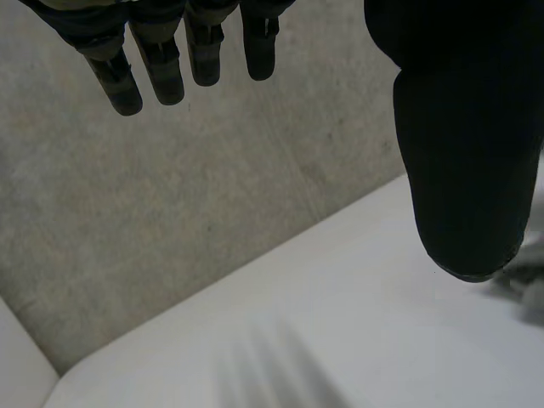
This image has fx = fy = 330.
How far is point (x=50, y=345) away from point (x=165, y=325)? Answer in centimetres.
21.9cm
Determine whether point (x=374, y=228) is positioned at a distance of less than 100cm from the camera.
Yes
please estimate depth for point (x=50, y=345)
Answer in centimetres.
59.2cm
depth from camera for point (x=279, y=149)
Answer in centimetres.
67.5cm
What depth would a depth sensor at the camera report for point (x=30, y=53)? Answer in centimetres.
54.3cm
